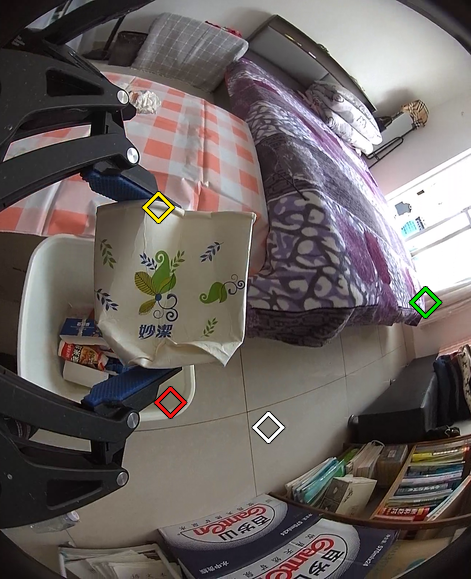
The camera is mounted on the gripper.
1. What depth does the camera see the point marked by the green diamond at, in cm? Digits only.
150.3
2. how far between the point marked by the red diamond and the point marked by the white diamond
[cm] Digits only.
48.6
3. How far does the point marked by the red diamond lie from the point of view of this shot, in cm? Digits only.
25.1
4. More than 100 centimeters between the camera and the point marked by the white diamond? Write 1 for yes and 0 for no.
0
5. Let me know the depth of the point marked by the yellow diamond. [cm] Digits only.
9.0
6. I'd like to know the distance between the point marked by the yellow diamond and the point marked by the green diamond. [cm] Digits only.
229.8
